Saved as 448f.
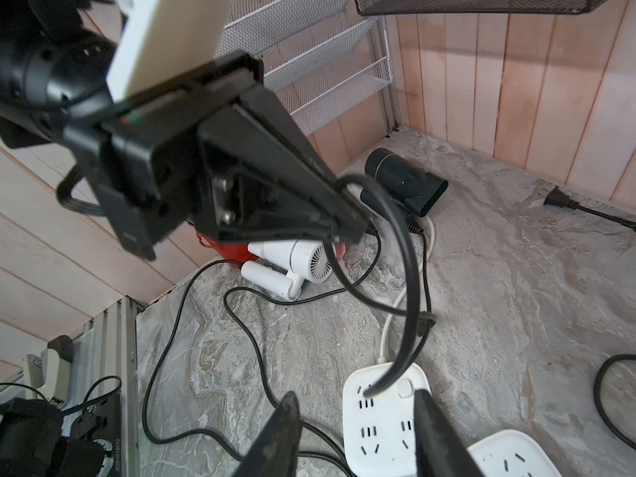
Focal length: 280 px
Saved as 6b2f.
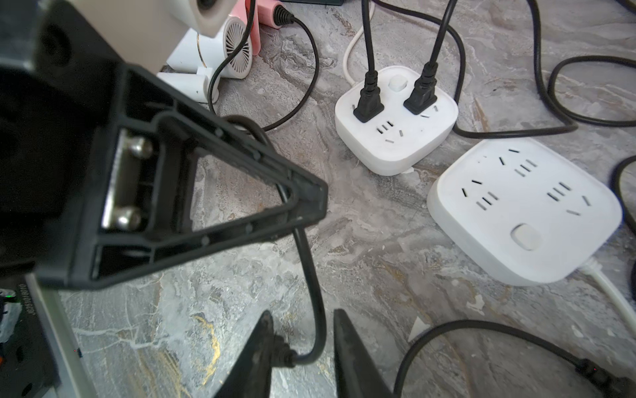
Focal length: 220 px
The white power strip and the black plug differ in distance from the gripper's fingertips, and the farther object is the black plug.
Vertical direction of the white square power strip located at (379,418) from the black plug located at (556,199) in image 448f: down
